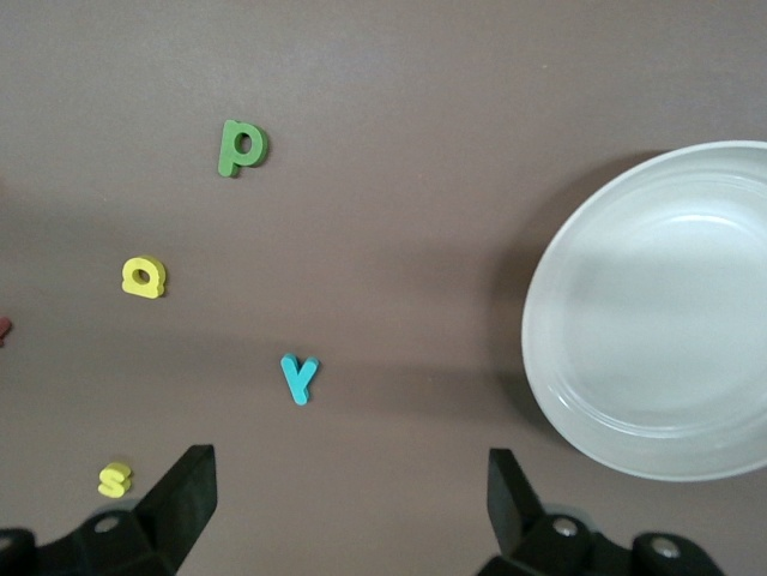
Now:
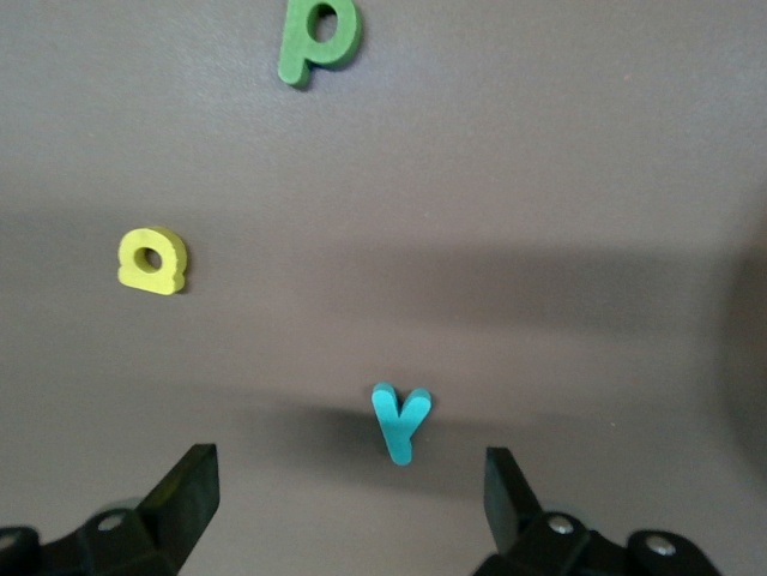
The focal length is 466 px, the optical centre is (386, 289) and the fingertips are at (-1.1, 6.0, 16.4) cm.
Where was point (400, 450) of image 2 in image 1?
[300, 395]
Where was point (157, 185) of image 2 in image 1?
[145, 230]
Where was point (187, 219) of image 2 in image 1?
[164, 251]
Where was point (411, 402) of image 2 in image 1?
[306, 364]
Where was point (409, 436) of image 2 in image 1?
[305, 385]
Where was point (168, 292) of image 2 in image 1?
[153, 296]
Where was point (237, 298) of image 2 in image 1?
[198, 301]
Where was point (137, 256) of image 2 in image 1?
[134, 274]
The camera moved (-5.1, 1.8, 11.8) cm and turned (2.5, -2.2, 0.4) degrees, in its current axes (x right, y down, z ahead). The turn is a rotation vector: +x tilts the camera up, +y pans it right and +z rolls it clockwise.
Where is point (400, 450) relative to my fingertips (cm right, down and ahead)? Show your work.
Same point in image 1: (300, 395)
Lens distortion: small
Without the rotation = (300, 395) rotated by (-2.5, 2.2, -0.4) degrees = (318, 416)
Shift in x = 318 - 400 = -82 px
Pixels from centre = 318 - 386 = -68 px
Depth = (focal length * move right - pixels from centre * move ahead) / shift = (466 * (-5.1) - (-68) * 11.8) / (-82) = (-2376.6 - (-802.4)) / (-82) = -1574.2 / (-82) = 19.2 cm
Right of the camera = (x - centre x) * depth / focal length = (400 - 386) * 19.2 / 466 = 0.6 cm
Down from the camera = (y - centre y) * depth / focal length = (450 - 289) * 19.2 / 466 = 6.6 cm
Offset = (right, down, depth) - fingertips = (0.6, 6.6, 19.2) - (-1.1, 6.0, 16.4) = (1.7, 0.6, 2.8) cm
Would the fingertips close on that exact spot? no
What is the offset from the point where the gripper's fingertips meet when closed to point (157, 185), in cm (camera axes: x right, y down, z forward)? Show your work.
Same point in image 1: (145, 230)
Lens distortion: small
Without the rotation = (145, 230) rotated by (-2.5, 2.2, -0.4) degrees = (168, 253)
Shift in y = 253 - 185 = 68 px
Pixels from centre = 253 - 289 = -36 px
Depth = (focal length * move down - pixels from centre * move ahead) / shift = (466 * 1.8 - (-36) * 11.8) / 68 = (838.8 - (-424.8)) / 68 = 1263.6 / 68 = 18.6 cm
Right of the camera = (x - centre x) * depth / focal length = (157 - 386) * 18.6 / 466 = -9.1 cm
Down from the camera = (y - centre y) * depth / focal length = (185 - 289) * 18.6 / 466 = -4.2 cm
Offset = (right, down, depth) - fingertips = (-9.1, -4.2, 18.6) - (-1.1, 6.0, 16.4) = (-8.0, -10.2, 2.2) cm
Would the fingertips close on that exact spot? no
